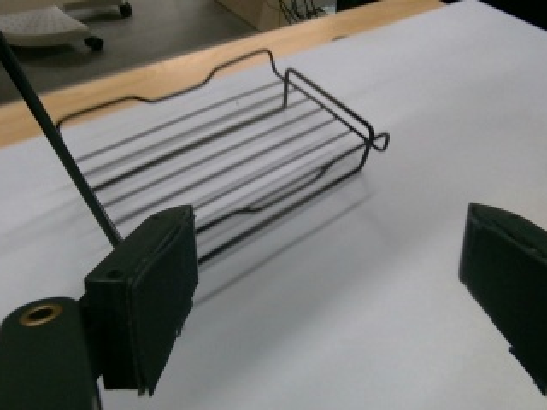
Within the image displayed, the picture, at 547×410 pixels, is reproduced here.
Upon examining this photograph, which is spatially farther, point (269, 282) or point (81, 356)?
point (269, 282)

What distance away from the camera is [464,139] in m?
0.351

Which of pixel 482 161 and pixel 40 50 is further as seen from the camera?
pixel 40 50

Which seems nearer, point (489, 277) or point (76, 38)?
point (489, 277)

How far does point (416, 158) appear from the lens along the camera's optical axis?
1.084 feet

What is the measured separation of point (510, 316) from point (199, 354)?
179 millimetres

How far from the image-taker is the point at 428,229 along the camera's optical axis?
0.278 metres

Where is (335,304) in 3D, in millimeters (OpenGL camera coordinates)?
(40, -64, -237)

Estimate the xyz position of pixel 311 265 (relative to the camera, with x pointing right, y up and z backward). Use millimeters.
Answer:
(27, -42, -255)

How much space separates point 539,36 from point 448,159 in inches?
13.36

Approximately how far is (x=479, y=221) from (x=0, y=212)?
12.32 inches

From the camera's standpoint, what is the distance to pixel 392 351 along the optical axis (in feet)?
0.716

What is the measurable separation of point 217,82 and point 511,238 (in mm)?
367

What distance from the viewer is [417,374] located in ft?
0.687

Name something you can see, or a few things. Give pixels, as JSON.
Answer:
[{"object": "thin upright post", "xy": [43, 117]}]

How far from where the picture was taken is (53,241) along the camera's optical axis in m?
0.262

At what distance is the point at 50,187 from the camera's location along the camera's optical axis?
29.4 centimetres

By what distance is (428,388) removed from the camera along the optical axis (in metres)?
0.204
